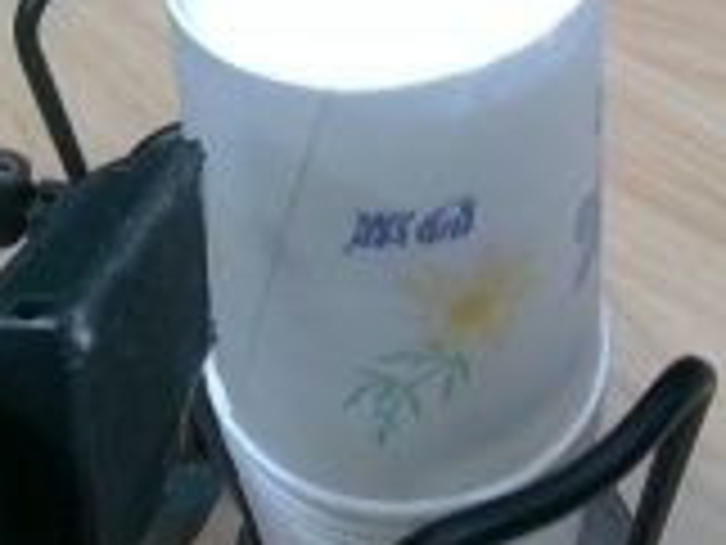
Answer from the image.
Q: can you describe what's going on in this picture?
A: a stack of white paper cups sits upside down, with the top one showing a printed flower and some lettering. there's a dark, chunky block-like part on the left and bent black rods around the stack. the surface behind it all looks like light wood.
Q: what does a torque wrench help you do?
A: it helps you tighten a bolt to a specific torque.
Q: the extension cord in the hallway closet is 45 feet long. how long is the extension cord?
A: 45 feet
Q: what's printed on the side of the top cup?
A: a yellow flower, green leaves and blue lettering
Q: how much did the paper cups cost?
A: can't tell from the photo
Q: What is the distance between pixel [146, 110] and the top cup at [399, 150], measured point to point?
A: 31.1 cm
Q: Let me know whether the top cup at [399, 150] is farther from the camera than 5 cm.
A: yes
